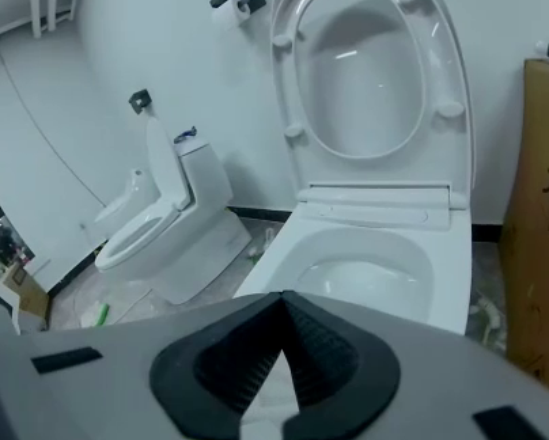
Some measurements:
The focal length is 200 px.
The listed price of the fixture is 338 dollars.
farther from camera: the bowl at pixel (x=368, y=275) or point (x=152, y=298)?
Point (x=152, y=298).

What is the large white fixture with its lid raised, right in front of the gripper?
A toilet

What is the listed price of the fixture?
The listed price is 338 dollars.

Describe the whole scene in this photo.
A gripper is facing a white toilet with its lid and seat up, in a room with white walls and a grey floor. Another white toilet stands to the left with a further white fixture behind it. Cardboard-brown objects can be seen near the left and right edges.

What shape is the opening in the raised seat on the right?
The opening is oval.

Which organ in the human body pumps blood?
The heart

